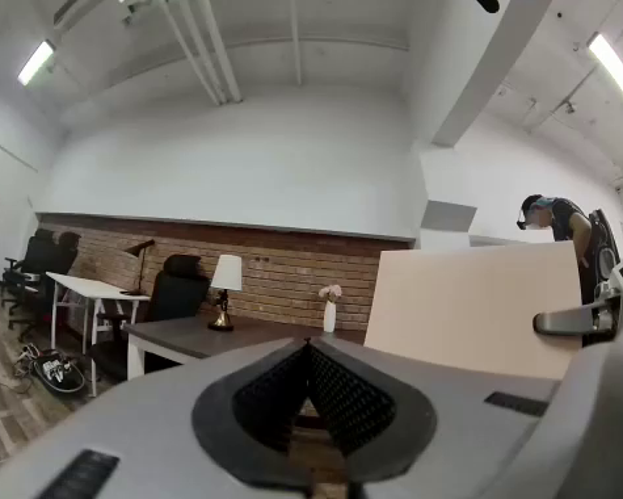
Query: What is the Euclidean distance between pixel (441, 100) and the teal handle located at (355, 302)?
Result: Not in the image
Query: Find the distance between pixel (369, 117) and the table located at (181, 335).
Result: 7.0 ft
